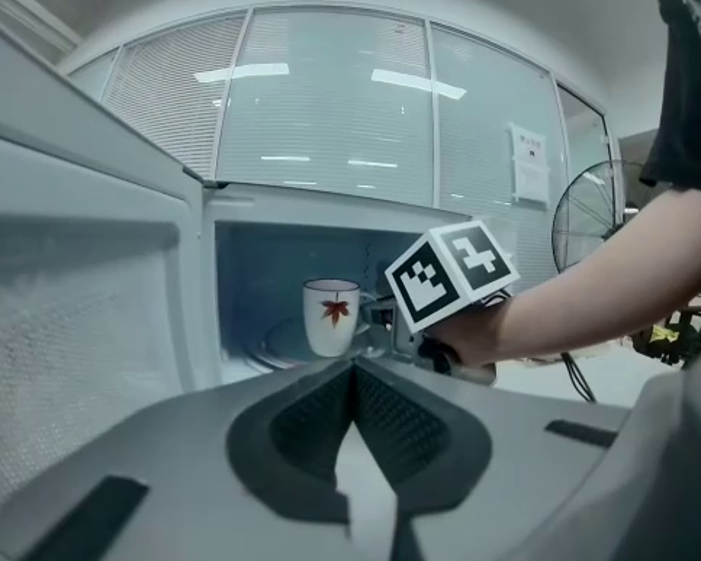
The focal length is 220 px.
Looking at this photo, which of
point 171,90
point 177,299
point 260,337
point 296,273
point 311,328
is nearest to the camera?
point 177,299

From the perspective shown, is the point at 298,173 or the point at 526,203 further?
the point at 526,203

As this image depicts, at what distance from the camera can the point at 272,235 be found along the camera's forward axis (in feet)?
1.374

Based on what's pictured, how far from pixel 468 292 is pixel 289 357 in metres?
0.242

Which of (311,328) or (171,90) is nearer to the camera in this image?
(311,328)

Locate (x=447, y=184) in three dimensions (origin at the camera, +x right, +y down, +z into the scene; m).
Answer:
(0.491, -0.472, 0.977)

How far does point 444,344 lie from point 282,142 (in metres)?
1.047

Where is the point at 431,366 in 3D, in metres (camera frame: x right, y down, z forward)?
(0.081, 0.087, 0.208)

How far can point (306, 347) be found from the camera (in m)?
0.321

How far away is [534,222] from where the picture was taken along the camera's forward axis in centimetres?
107.2

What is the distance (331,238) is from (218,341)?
1.084ft

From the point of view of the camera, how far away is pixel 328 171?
0.914 m

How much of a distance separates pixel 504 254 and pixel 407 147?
990 mm

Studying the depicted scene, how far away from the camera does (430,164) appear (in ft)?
3.108

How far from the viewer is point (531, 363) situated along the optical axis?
13.43 inches

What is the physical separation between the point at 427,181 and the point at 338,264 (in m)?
0.763

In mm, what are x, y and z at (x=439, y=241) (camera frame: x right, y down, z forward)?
(67, -29, 157)

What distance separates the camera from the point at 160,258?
103mm

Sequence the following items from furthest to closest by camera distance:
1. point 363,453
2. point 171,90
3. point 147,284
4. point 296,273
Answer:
point 171,90
point 296,273
point 363,453
point 147,284

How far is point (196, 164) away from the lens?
84.8 cm

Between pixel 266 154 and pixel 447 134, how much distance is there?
92.0cm

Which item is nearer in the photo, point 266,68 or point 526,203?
point 266,68

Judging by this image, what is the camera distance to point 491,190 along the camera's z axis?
1.005 meters
